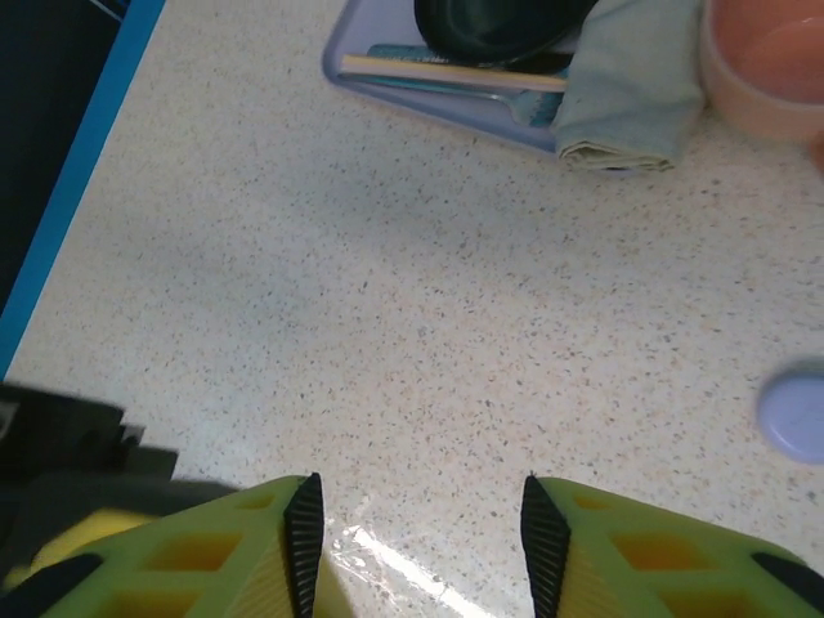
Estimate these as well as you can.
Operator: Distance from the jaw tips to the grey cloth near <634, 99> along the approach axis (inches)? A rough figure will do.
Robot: 11in
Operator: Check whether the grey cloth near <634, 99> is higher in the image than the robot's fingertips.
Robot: yes
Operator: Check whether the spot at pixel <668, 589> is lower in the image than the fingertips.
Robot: yes
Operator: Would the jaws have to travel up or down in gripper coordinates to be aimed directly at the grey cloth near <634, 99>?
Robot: up
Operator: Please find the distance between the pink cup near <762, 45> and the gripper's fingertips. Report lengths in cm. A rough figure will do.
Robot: 36cm
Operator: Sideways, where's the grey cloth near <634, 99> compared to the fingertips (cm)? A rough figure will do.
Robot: 13cm right
